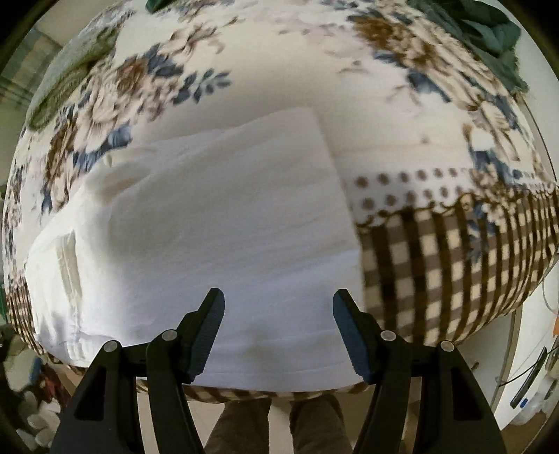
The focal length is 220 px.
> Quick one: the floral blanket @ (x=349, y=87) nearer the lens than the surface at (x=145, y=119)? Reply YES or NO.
YES.
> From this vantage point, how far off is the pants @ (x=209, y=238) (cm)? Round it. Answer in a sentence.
From the viewpoint of this photo, the pants @ (x=209, y=238) is 17 cm away.
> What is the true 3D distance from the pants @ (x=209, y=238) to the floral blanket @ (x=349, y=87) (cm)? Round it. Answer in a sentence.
Between the pants @ (x=209, y=238) and the floral blanket @ (x=349, y=87), the distance is 21 cm.
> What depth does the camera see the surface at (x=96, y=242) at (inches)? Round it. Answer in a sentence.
The surface at (x=96, y=242) has a depth from the camera of 7 in.
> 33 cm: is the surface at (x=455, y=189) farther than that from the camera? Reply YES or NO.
NO.
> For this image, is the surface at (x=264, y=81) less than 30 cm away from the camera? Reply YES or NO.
YES.
